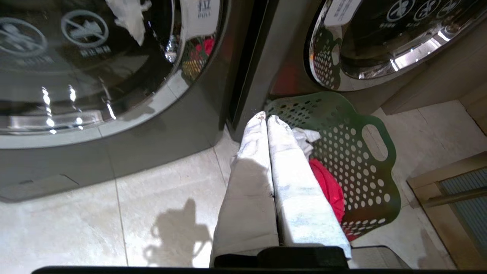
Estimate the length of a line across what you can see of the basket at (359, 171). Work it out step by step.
Actual span ~ 36.8 cm
Endpoints: (309, 94), (392, 221)
Span in the image = sqrt((392 - 309)**2 + (221 - 94)**2) = 152 px
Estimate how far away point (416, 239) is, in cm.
85.8
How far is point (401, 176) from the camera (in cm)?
96.3
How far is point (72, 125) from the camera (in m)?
0.463
